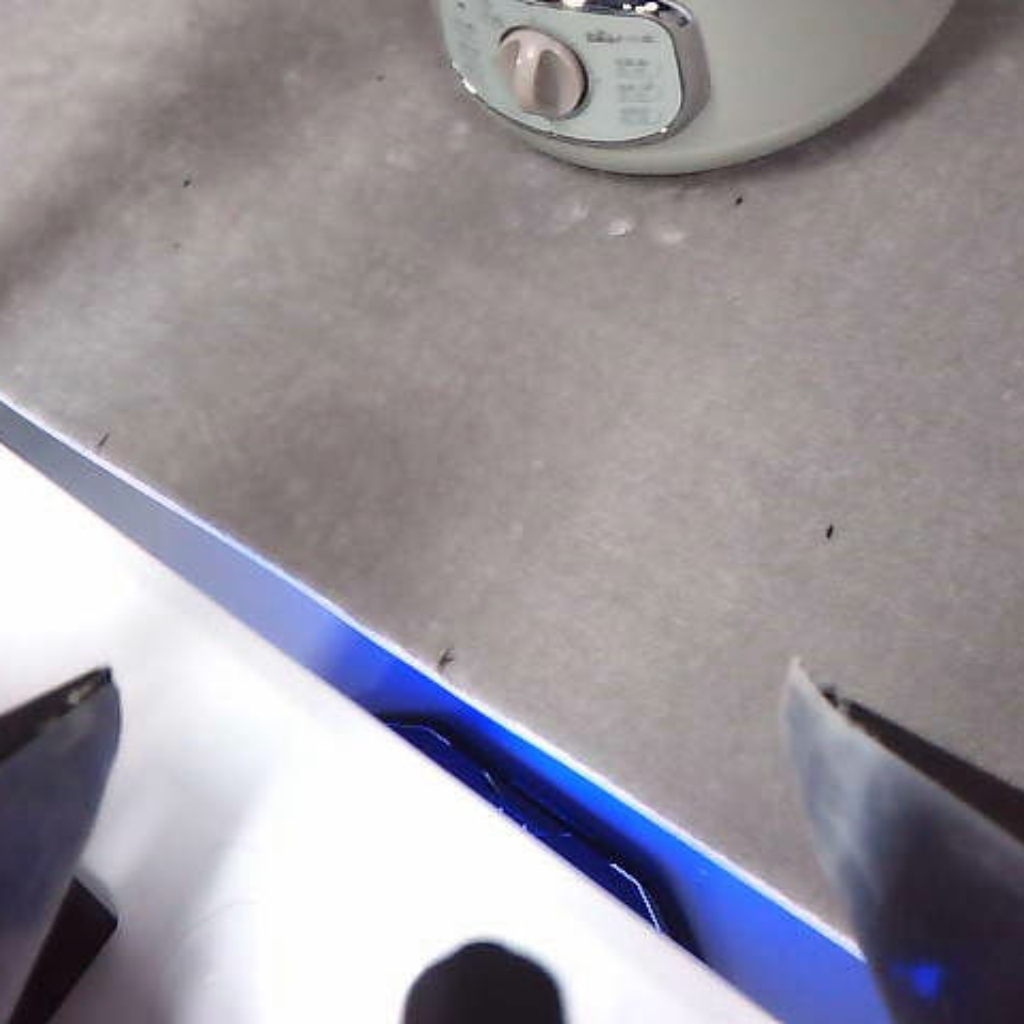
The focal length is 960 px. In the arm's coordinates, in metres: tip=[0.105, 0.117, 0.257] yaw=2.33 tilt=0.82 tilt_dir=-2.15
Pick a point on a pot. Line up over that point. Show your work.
Pot: at (670, 73)
Going straight down, the gripper lands at: (625, 849)
Offset right in the image ≈ 0.040 m
Offset up in the image ≈ 0.271 m
Image right, in the arm's axes = (cos(yaw), sin(yaw)) = (cos(2.33), sin(2.33)) = (-0.688, 0.725)
Image up, in the arm's axes = (-sin(yaw), cos(yaw)) = (-0.725, -0.688)
Move = offset right × image right + offset up × image up = 0.040 × (-0.688, 0.725) + 0.271 × (-0.725, -0.688) = (-0.224, -0.157) m
Goal = tip + move = (0.105, 0.117) + (-0.224, -0.157) = (-0.119, -0.040) m
Length of the move = √((-0.224)² + (-0.157)²) = 0.274 m
Already lined up (within 0.02 m)? 0.274 ≥ 0.02, so no
